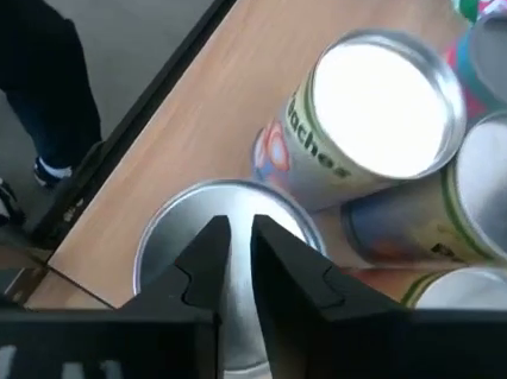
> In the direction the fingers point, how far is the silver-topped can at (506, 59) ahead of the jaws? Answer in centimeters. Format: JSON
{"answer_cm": 14.6}
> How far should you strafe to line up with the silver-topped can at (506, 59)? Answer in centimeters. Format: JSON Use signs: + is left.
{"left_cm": -17.5}
